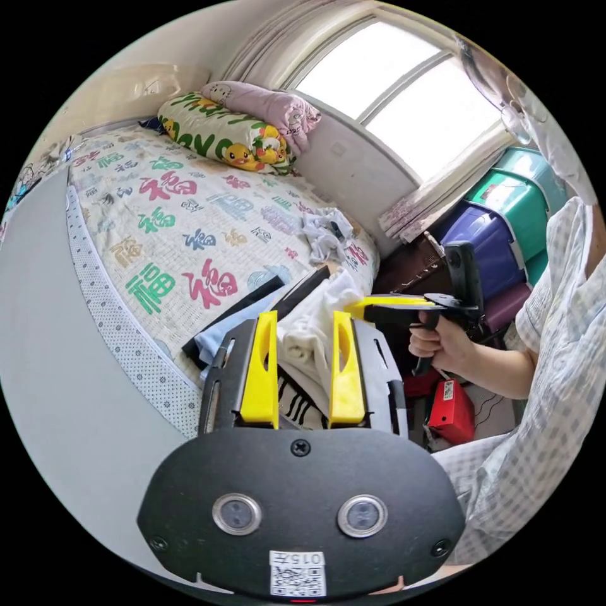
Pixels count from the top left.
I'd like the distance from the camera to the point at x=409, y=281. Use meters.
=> 0.938 m, roughly.
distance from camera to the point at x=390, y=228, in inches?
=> Maybe 48.7 in.
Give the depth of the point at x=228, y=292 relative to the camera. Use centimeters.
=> The point at x=228, y=292 sits about 45.1 cm away.
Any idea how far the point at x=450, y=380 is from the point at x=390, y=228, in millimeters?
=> Approximately 1180 mm.
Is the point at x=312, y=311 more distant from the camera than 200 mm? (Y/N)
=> Y.
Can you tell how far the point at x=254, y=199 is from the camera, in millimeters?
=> Approximately 751 mm.
